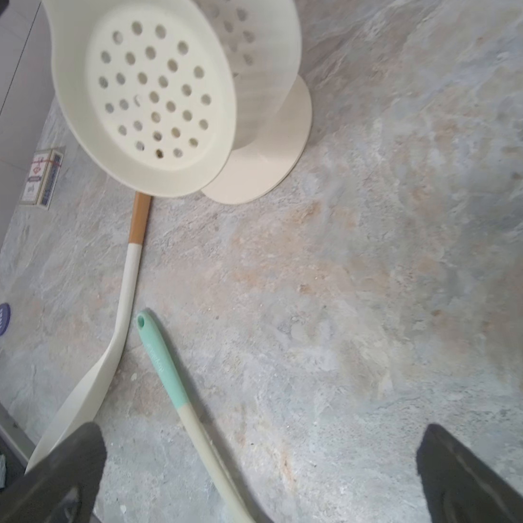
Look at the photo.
To line the gripper up with the mint-handled skimmer @ (156, 94), it should move 64 millimetres to the left and 81 millimetres up.
The camera is separated from the mint-handled skimmer @ (156, 94) by 197 millimetres.
